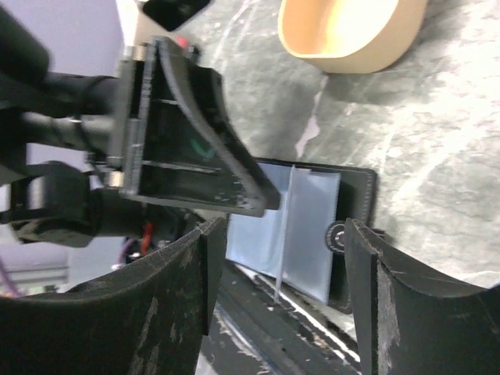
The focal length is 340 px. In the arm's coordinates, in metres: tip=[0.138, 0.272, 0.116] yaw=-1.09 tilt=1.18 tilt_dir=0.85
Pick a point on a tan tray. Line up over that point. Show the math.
Tan tray: at (350, 35)
Spot straight below the gripper: (396, 233)
Error right in the image ≈ -0.027 m
Error up in the image ≈ 0.154 m
Image right, in the arm's axes = (cos(yaw), sin(yaw)) = (cos(-1.09), sin(-1.09)) = (0.462, -0.887)
Image up, in the arm's axes = (-sin(yaw), cos(yaw)) = (0.887, 0.462)
Move = error right × image right + error up × image up = -0.027 × (0.462, -0.887) + 0.154 × (0.887, 0.462) = (0.124, 0.095) m
New position = tip + move = (0.138, 0.272) + (0.124, 0.095) = (0.262, 0.367) m
Length of the move = √(0.124² + 0.095²) = 0.156 m
Lined up before the move (within 0.02 m)? 0.156 ≥ 0.02, so no
